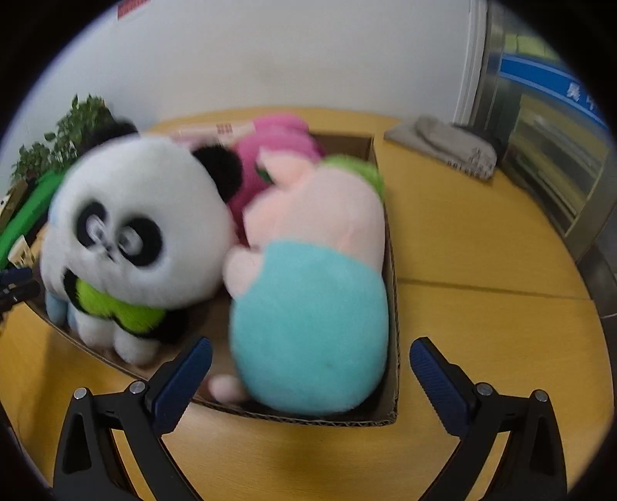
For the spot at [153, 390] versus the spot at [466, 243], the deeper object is the spot at [466, 243].
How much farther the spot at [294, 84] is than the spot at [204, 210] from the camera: 56 centimetres.
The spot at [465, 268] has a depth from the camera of 26 centimetres.
